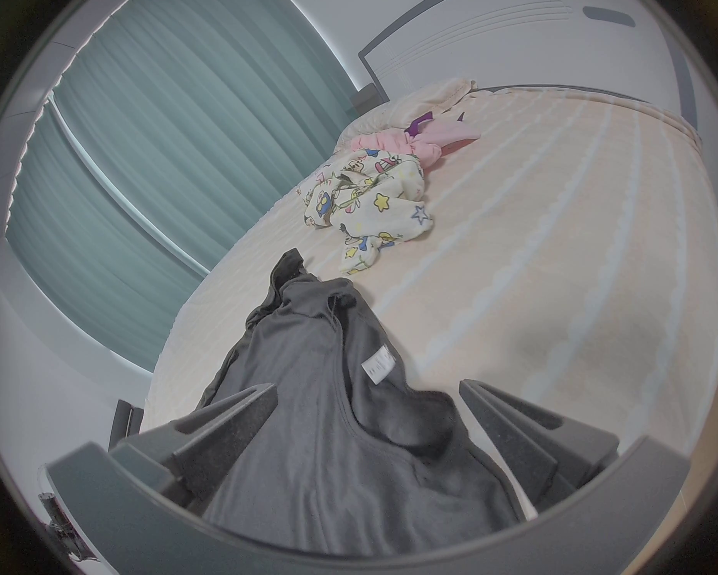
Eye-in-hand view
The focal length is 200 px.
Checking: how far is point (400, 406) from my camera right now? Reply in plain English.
Somewhere near 14.0 cm.
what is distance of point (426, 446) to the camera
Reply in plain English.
Depth: 11.1 cm.
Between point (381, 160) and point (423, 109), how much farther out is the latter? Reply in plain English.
22.4 cm behind.
